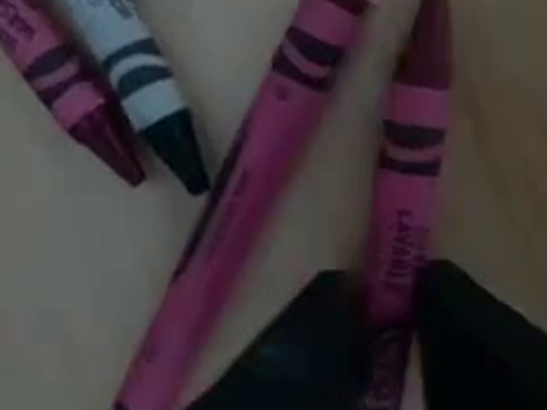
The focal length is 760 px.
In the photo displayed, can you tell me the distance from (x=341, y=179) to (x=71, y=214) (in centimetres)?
4.0

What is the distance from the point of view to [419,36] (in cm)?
9.4

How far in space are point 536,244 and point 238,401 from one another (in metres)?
0.050

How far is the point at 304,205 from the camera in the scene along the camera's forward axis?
0.105 meters

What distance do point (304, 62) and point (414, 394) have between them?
4.7 centimetres

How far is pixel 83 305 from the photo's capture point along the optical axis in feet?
0.381

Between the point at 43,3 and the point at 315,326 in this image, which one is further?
the point at 43,3

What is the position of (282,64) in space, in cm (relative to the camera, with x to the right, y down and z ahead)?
(0.1, -1.8, 9.7)

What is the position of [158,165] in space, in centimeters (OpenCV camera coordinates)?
(-1.6, -0.6, 10.8)

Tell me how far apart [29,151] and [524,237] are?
0.071 m

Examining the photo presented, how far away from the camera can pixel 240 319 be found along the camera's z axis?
11.1 centimetres

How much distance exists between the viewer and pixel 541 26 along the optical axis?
9.3 cm

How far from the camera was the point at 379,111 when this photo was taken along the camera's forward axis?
10.0 cm

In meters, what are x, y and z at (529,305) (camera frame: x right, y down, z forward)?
(0.034, 0.013, 0.100)

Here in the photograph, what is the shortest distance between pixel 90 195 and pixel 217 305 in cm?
2.5

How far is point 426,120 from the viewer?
0.307ft

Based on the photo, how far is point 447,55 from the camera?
0.308 feet

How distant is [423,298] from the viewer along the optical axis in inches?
3.84

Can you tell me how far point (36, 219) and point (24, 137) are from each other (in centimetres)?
1.2
